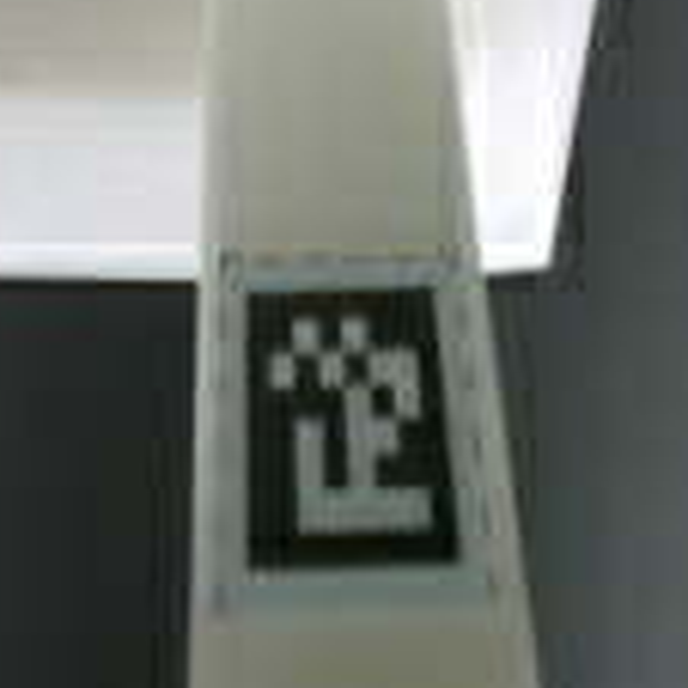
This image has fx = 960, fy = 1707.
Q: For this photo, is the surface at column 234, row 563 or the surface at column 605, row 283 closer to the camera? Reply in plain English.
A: The closer one is the surface at column 234, row 563.
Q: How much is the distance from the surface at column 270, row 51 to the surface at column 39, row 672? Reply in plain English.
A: Around 22.4 centimeters, point to point.
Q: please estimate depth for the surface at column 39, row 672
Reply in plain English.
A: Looks like 30.9 centimeters.
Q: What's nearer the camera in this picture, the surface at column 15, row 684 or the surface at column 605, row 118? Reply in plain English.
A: It looks like the surface at column 605, row 118 is nearer.
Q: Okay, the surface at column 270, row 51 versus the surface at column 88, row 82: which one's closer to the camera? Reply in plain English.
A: That would be the surface at column 270, row 51.
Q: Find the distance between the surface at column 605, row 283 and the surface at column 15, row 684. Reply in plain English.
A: Approximately 20.1 centimeters.
